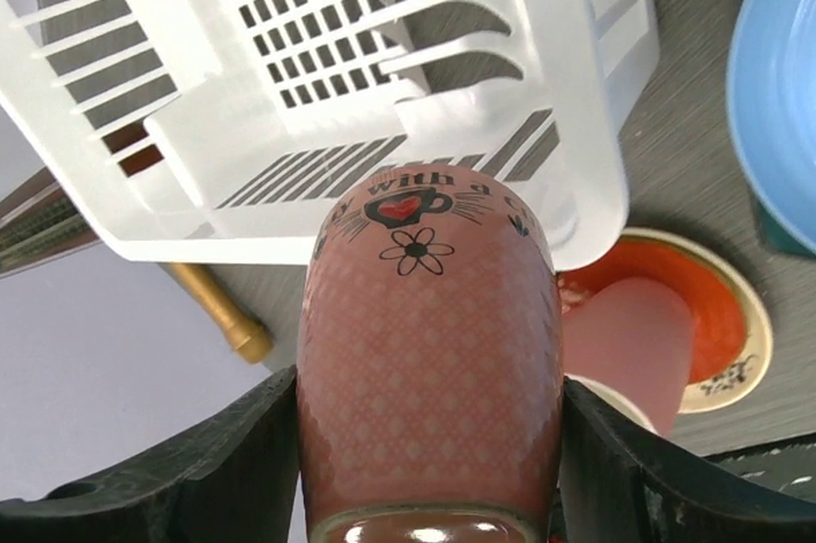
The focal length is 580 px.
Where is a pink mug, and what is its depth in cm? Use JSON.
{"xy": [428, 353], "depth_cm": 10.7}
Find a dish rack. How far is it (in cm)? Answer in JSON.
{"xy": [208, 113], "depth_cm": 41.8}
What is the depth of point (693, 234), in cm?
33.7
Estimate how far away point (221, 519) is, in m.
0.089
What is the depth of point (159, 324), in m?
0.848
